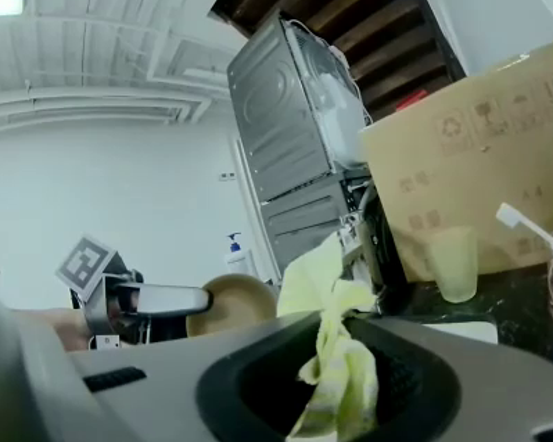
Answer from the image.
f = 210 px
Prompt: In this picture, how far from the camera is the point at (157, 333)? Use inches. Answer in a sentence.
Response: The camera is separated from the point at (157, 333) by 10.0 inches.

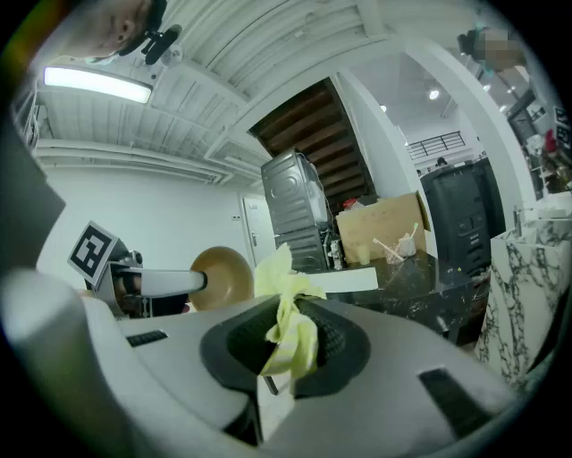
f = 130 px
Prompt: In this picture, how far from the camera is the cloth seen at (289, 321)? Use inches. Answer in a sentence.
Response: The camera is separated from the cloth seen at (289, 321) by 3.4 inches.

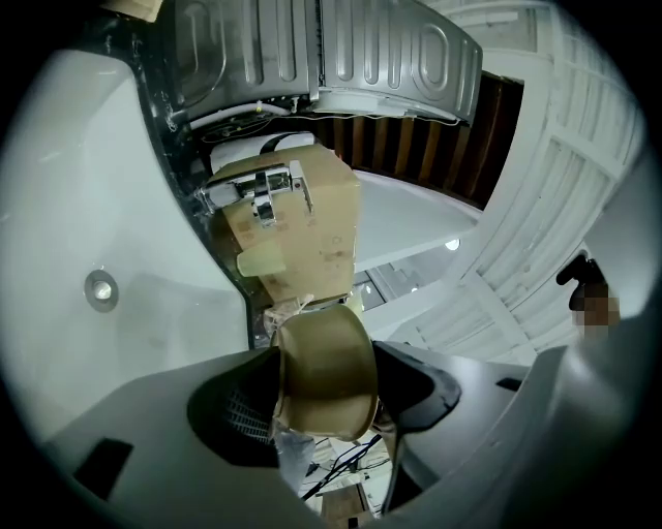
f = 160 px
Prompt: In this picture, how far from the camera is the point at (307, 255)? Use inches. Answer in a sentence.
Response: The camera is separated from the point at (307, 255) by 18.8 inches.

